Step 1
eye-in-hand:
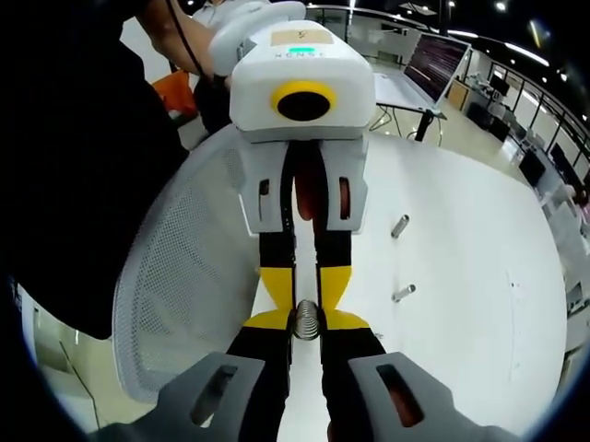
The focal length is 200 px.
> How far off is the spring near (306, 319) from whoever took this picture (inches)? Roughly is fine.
Approximately 4in.
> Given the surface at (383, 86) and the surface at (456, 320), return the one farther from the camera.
The more distant is the surface at (383, 86).
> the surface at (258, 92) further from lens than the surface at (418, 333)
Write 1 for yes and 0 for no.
0
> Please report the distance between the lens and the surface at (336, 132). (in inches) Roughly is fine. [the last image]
Close to 4in.
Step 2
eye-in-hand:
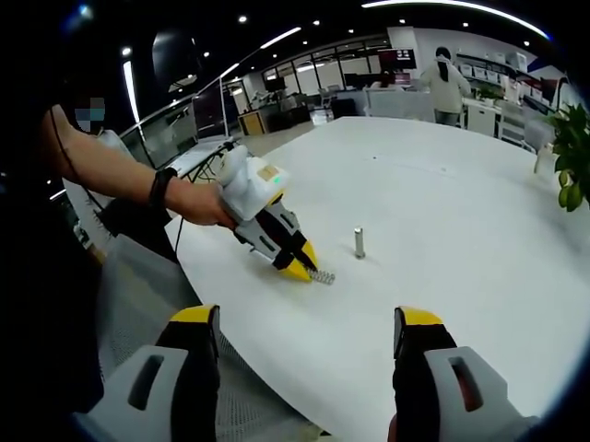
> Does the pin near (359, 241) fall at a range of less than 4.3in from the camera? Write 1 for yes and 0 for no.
0
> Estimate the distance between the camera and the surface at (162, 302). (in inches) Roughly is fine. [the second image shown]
The depth is 11in.
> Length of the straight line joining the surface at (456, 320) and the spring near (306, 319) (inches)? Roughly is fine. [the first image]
About 12in, straight-line.
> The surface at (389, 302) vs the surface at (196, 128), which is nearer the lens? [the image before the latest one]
It looks like the surface at (389, 302) is nearer.
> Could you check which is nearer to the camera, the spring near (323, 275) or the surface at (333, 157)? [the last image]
The spring near (323, 275) is nearer the lens.
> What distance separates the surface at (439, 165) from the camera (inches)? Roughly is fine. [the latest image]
It's roughly 17in from the lens.
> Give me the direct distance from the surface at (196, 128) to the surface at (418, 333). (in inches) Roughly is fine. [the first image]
They're about 63in apart.
